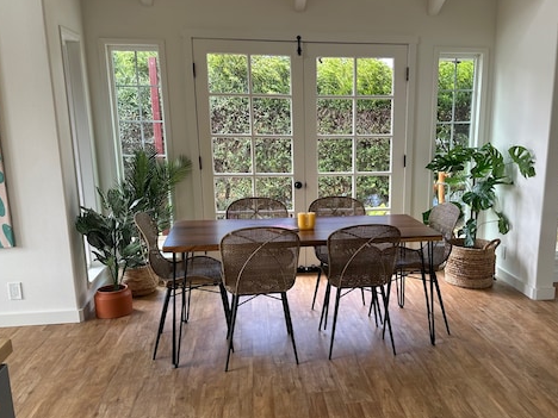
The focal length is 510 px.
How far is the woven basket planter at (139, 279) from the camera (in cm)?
417.6
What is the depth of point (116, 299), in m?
3.717
